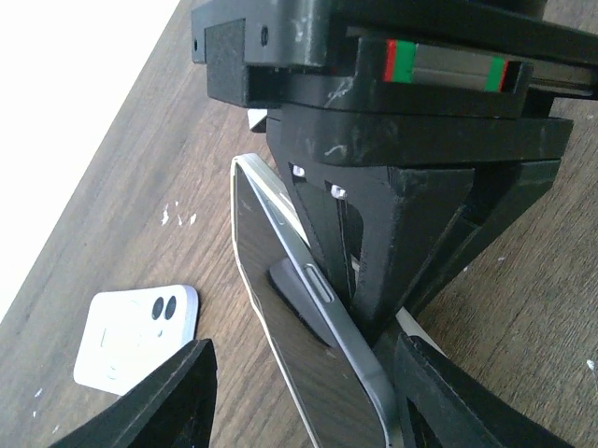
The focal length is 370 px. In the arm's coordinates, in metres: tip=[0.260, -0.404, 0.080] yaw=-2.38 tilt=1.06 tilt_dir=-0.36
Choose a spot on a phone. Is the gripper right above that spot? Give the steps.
Phone: pixel (135, 329)
Spot straight below the gripper: (415, 377)
Error right in the image ≈ -0.200 m
Error up in the image ≈ 0.043 m
Image right, in the arm's axes = (cos(yaw), sin(yaw)) = (cos(-2.38), sin(-2.38)) = (-0.724, -0.690)
Image up, in the arm's axes = (-sin(yaw), cos(yaw)) = (0.690, -0.724)
Move = error right × image right + error up × image up = -0.200 × (-0.724, -0.690) + 0.043 × (0.690, -0.724) = (0.174, 0.107) m
New position = tip + move = (0.260, -0.404) + (0.174, 0.107) = (0.434, -0.297) m
Length of the move = √(0.174² + 0.107²) = 0.204 m
Lined up (within 0.02 m)? 0.204 ≥ 0.02, so no
